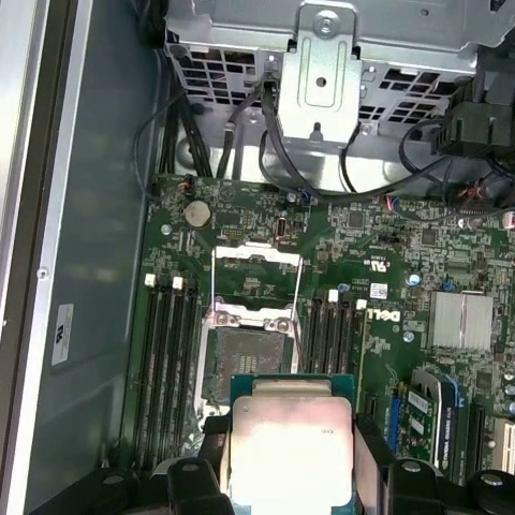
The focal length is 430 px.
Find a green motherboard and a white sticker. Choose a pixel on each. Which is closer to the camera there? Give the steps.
Green motherboard: pixel (372, 294), depth ≈ 32.8 cm
White sticker: pixel (65, 313), depth ≈ 21.7 cm
Compare the depths: 21.7 < 32.8
Closer to the camera: white sticker
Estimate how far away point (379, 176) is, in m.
0.35
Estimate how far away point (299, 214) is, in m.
0.33
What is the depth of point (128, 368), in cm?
32.6
